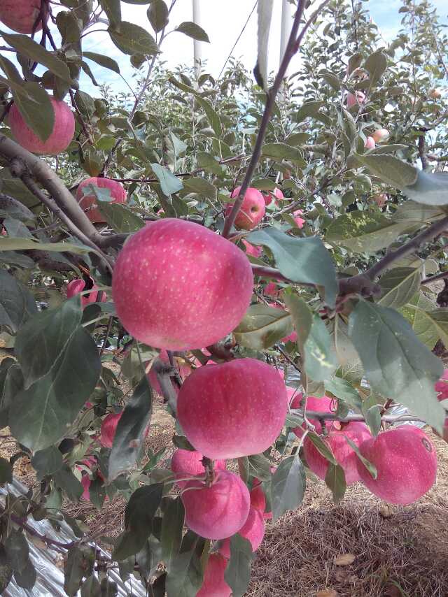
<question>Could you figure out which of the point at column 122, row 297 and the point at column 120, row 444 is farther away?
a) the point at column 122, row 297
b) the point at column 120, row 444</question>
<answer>b)</answer>
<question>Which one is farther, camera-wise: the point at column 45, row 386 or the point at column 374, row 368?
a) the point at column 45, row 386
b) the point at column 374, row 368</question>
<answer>a)</answer>
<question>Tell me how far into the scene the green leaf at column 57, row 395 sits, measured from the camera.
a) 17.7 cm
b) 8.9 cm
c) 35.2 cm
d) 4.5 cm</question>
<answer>c)</answer>
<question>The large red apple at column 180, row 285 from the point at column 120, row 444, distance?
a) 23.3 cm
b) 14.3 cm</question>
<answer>b)</answer>
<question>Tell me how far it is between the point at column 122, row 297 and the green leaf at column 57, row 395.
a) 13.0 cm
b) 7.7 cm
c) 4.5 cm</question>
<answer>b)</answer>
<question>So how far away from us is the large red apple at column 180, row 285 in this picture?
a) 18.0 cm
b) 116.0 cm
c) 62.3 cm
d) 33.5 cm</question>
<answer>d)</answer>
